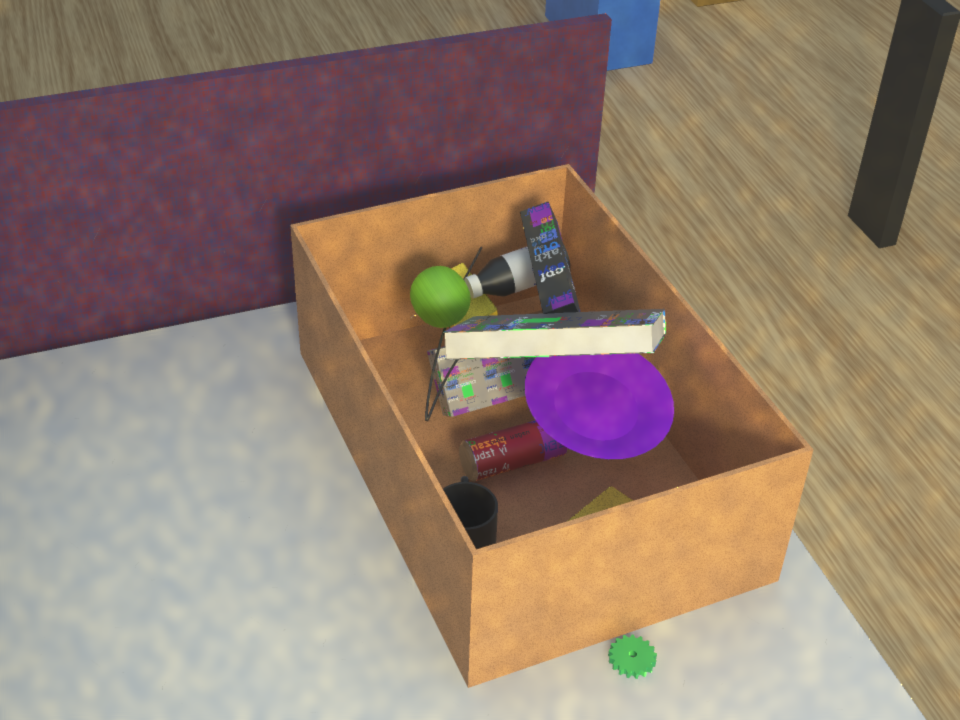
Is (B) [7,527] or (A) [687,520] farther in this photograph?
(B) [7,527]

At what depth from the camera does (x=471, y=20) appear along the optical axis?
156.28 inches

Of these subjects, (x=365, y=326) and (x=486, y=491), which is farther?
(x=365, y=326)

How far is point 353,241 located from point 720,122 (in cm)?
200.1

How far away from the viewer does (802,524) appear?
2.516m

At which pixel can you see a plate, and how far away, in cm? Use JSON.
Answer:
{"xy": [600, 403], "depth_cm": 163.7}

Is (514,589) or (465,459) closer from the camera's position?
(514,589)

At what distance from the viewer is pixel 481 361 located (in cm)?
175.2

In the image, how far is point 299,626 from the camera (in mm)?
1545

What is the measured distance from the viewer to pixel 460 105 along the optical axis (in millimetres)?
1904

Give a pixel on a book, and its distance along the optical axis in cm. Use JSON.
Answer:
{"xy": [557, 334], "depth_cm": 152.2}

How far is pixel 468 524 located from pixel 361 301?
1.314 feet

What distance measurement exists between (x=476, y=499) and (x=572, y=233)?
1.585 ft

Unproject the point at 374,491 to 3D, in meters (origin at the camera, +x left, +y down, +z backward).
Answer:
(0.130, 0.162, -1.680)

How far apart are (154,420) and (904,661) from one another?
4.321ft

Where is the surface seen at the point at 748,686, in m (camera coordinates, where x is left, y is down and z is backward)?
(-0.296, 0.360, -1.501)

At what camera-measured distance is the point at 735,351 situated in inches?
113.45

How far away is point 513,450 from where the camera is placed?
5.579 ft

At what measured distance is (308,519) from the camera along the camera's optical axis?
166.8 centimetres
